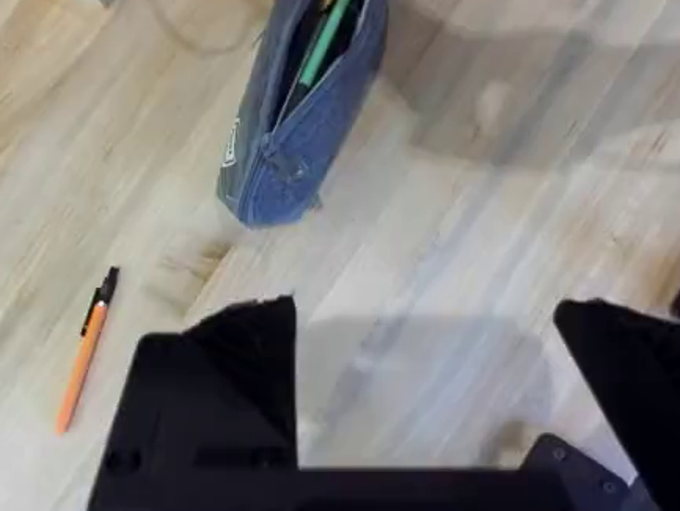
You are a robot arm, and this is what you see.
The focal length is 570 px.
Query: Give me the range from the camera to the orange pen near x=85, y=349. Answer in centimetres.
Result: 46.7
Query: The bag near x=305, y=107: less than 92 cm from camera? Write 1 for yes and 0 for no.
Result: 1
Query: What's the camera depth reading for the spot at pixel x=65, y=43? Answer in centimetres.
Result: 52.7
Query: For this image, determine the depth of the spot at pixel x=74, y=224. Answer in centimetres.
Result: 49.5
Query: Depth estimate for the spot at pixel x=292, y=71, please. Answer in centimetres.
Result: 42.4
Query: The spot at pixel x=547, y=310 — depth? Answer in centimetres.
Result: 46.2
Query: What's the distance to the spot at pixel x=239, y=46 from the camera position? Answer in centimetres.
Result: 51.6
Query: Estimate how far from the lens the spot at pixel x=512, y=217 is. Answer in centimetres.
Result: 47.7
